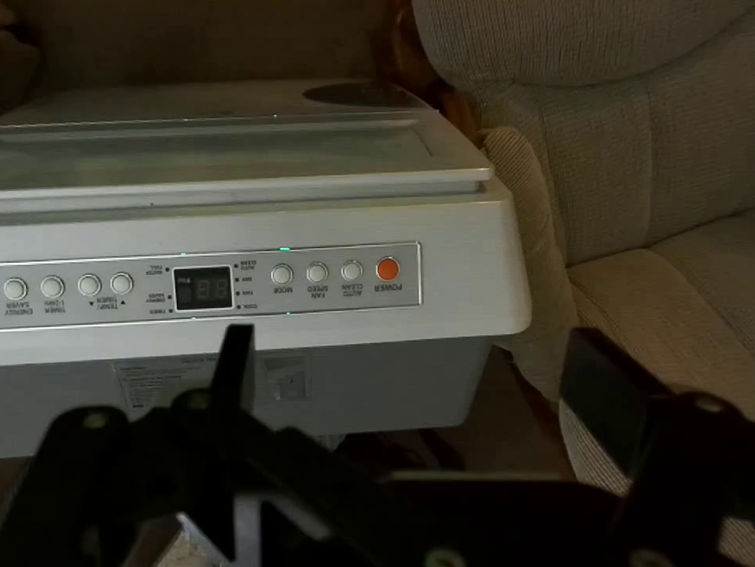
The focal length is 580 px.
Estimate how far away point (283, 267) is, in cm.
41.6
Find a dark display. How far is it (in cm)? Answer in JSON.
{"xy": [201, 284], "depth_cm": 41.5}
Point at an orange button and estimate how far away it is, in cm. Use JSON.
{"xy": [386, 266], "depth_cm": 42.1}
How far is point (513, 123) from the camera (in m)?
0.765
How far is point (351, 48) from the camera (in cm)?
110.5
